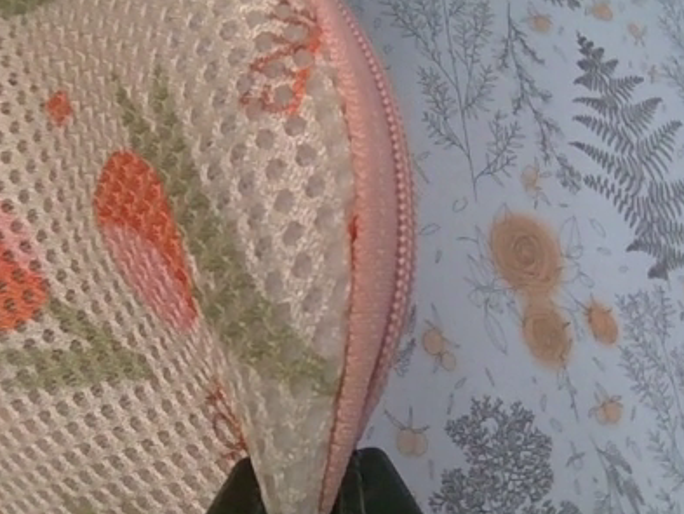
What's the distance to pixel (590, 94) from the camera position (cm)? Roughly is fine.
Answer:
45 cm
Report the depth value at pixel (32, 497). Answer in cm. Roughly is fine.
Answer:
11 cm
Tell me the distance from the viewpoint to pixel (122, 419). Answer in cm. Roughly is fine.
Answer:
11 cm
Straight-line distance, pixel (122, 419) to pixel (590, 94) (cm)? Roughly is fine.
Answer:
41 cm
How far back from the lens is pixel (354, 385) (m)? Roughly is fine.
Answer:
0.08 m
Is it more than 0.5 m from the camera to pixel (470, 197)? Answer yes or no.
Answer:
no
